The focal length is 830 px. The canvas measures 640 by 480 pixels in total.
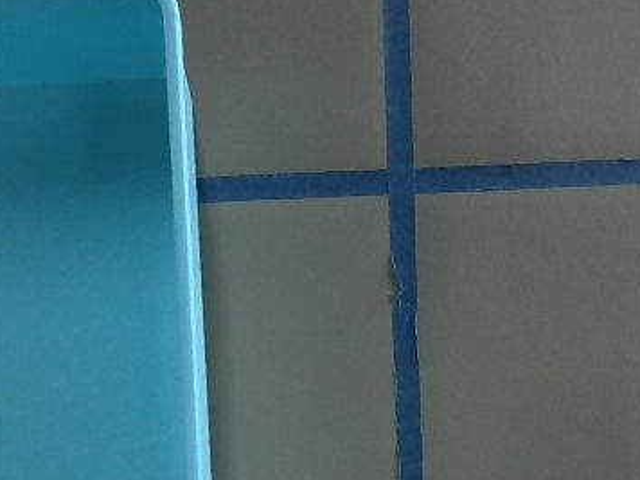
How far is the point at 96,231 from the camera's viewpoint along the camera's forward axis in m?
0.325

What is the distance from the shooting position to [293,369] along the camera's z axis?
328 millimetres

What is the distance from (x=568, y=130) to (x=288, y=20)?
118mm

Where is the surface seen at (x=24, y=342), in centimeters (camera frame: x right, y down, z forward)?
(-11.6, 4.0, 32.4)

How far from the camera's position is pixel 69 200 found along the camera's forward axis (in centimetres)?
32.5

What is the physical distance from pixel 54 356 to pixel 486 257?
0.574 ft

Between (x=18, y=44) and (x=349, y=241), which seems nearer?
(x=18, y=44)

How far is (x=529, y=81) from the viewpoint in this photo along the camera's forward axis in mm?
331

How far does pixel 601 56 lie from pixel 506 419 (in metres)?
0.148

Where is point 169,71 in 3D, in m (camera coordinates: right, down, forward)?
(-0.040, -0.045, 0.224)

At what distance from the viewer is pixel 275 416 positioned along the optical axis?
0.328 meters

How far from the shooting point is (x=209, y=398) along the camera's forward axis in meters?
0.327

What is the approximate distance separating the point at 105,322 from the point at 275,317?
0.067 metres

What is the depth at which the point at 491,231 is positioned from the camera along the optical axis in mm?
331

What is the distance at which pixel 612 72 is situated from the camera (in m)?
0.332

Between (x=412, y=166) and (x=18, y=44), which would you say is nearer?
(x=18, y=44)

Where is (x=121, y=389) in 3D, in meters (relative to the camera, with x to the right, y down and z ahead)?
(-0.079, 0.059, 0.325)

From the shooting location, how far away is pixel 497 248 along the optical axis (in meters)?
0.331

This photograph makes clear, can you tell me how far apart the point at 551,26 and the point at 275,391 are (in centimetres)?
18.0

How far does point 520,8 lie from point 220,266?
0.155 meters

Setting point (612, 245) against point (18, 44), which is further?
point (612, 245)
